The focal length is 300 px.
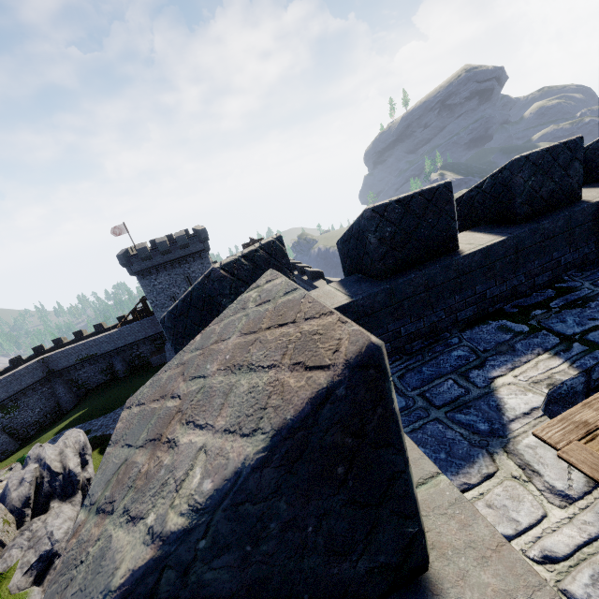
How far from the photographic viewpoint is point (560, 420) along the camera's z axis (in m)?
2.56

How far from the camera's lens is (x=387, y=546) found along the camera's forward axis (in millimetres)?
1003

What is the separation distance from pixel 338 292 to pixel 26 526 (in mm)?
25342

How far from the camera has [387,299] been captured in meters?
3.87

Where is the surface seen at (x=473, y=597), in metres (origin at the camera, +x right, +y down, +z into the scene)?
(0.59, 1.01, 1.01)

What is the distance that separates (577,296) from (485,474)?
3382 millimetres

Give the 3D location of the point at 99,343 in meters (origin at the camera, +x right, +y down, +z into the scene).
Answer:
(-29.36, 6.39, 44.00)

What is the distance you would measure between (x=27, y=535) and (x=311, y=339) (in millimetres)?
26012

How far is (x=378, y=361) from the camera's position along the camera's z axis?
0.81m

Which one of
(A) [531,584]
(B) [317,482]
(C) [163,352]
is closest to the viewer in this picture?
(B) [317,482]

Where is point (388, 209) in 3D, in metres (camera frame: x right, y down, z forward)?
(1.15, -1.16, 3.85)

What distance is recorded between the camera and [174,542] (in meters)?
0.77

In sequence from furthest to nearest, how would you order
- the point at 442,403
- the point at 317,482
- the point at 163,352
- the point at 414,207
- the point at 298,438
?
the point at 163,352 > the point at 414,207 > the point at 442,403 > the point at 317,482 > the point at 298,438

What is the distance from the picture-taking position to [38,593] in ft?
48.1

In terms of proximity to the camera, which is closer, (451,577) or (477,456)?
(451,577)

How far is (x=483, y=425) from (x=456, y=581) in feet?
6.77

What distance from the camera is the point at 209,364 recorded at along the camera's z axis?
1453mm

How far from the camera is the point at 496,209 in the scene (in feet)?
15.9

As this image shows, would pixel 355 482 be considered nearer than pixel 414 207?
Yes

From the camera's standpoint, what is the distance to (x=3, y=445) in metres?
37.5

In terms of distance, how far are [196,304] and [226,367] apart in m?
2.08

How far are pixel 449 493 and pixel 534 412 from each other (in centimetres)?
206

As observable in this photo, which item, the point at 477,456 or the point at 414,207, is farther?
the point at 414,207
